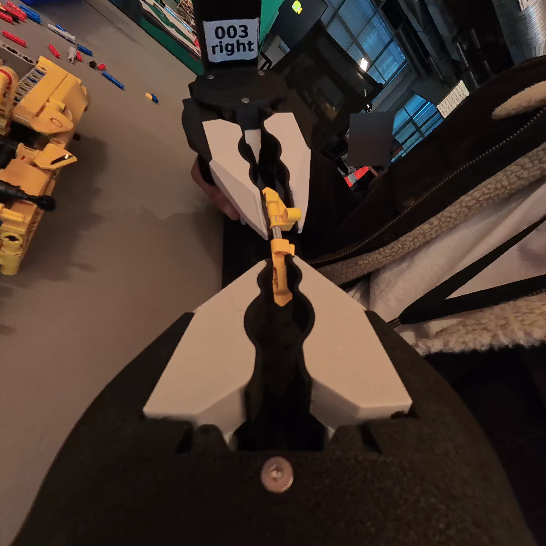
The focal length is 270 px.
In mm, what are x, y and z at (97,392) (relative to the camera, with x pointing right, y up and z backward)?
(-88, -61, -138)

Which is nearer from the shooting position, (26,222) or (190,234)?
(26,222)

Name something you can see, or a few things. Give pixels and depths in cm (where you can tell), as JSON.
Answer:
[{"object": "thin grey axle", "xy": [275, 232], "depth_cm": 15.7}, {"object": "small yellow Lego connector", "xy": [279, 277]}, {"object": "grey table", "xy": [117, 277], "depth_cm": 18.7}]

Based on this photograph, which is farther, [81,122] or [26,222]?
[81,122]

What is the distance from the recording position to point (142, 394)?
0.07 metres

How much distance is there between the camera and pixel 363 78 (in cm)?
109.6

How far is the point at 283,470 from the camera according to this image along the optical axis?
50mm

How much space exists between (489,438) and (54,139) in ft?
1.02

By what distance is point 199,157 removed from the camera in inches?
8.55

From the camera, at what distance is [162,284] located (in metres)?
0.21

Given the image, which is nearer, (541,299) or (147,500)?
(147,500)

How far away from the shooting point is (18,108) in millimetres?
160

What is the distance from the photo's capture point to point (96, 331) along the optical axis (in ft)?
0.51

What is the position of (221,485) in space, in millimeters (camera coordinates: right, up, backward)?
(-9, -38, -47)

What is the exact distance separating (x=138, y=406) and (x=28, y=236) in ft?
0.46

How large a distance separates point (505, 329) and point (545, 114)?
0.17 m

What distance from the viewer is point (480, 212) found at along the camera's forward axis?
0.847 ft

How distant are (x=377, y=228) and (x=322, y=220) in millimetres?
76
